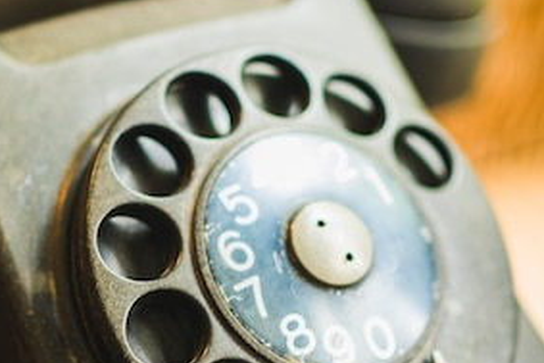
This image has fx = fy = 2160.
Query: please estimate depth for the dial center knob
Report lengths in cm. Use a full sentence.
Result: The camera is separated from the dial center knob by 34.0 centimeters.
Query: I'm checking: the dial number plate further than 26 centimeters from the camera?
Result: yes
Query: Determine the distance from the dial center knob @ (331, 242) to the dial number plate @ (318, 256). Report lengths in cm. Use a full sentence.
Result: The real-world distance between the dial center knob @ (331, 242) and the dial number plate @ (318, 256) is approximately 0.4 centimeters.
